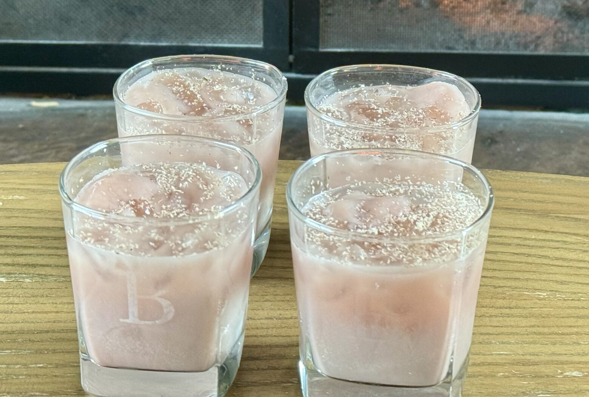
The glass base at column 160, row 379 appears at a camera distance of 45 cm.
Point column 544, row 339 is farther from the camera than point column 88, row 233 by 7 cm.
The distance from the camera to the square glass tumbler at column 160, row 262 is 42 cm.
